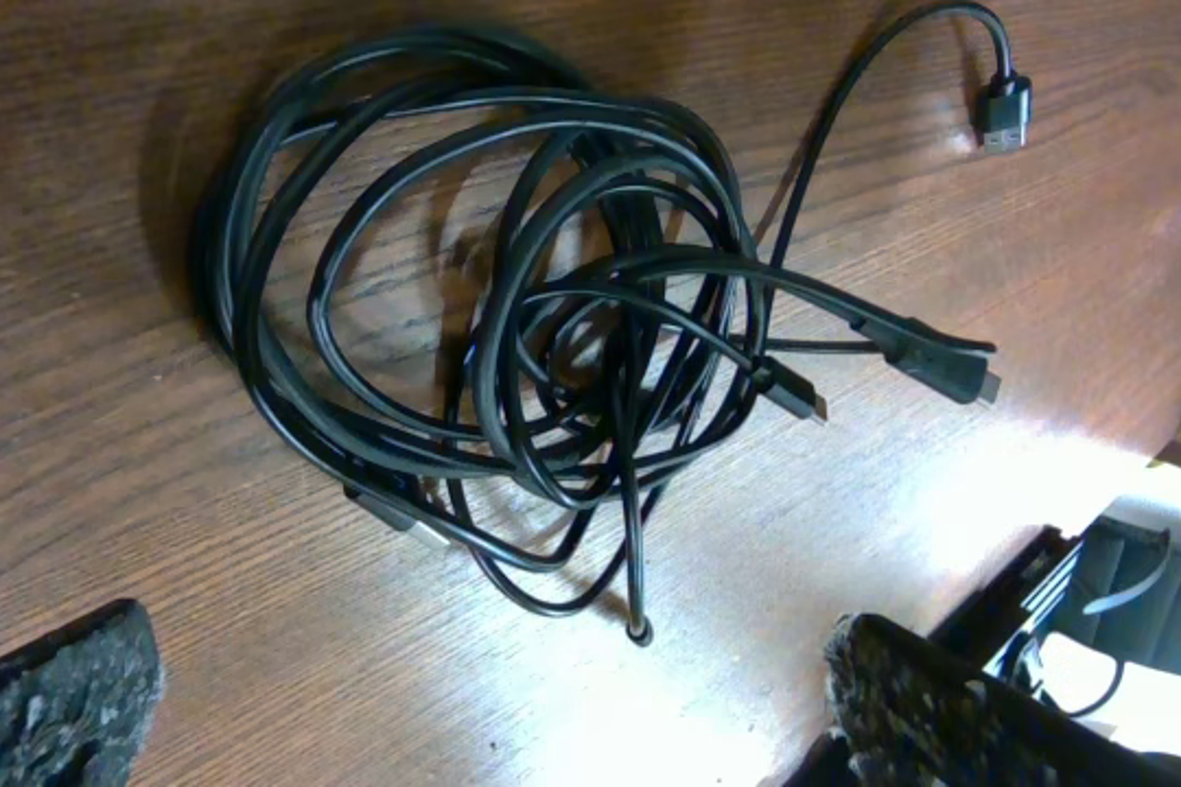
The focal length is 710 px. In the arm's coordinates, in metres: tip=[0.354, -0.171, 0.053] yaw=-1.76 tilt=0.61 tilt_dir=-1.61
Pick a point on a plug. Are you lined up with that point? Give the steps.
Plug: pixel (1004, 101)
Where the gripper would land if it went straight down: (341, 479)
Error right in the image ≈ 0.251 m
Error up in the image ≈ 0.075 m
Image right, in the arm's axes = (cos(yaw), sin(yaw)) = (cos(-1.76), sin(-1.76)) = (-0.188, -0.982)
Image up, in the arm's axes = (-sin(yaw), cos(yaw)) = (0.982, -0.188)
Move = error right × image right + error up × image up = 0.251 × (-0.188, -0.982) + 0.075 × (0.982, -0.188) = (0.026, -0.261) m
New position = tip + move = (0.354, -0.171) + (0.026, -0.261) = (0.380, -0.432) m
Length of the move = √(0.026² + (-0.261)²) = 0.262 m
Lined up (within 0.02 m)? 0.262 ≥ 0.02, so no
